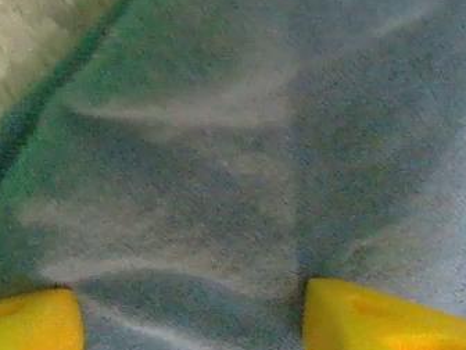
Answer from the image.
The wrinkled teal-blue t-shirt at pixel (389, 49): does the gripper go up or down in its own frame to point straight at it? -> Up.
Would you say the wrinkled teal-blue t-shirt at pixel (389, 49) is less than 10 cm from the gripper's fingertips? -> Yes.
